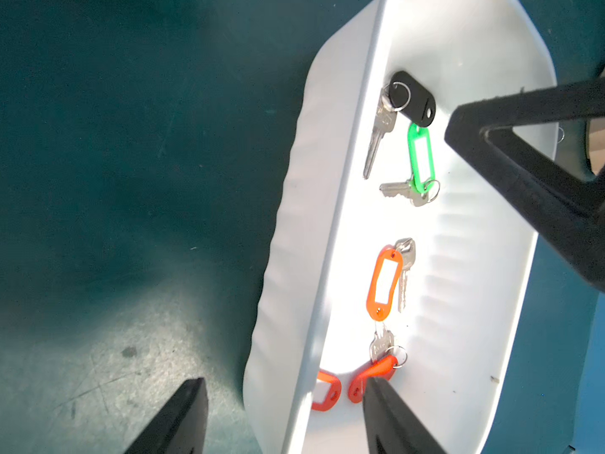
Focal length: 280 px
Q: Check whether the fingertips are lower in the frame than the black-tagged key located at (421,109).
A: yes
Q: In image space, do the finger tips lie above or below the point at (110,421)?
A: above
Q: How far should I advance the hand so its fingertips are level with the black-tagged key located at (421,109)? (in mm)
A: 118 mm
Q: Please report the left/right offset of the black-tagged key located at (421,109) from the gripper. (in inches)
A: 3.2 in to the right
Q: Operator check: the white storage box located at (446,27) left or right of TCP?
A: right
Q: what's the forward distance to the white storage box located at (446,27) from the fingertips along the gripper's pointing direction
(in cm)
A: 8.6 cm
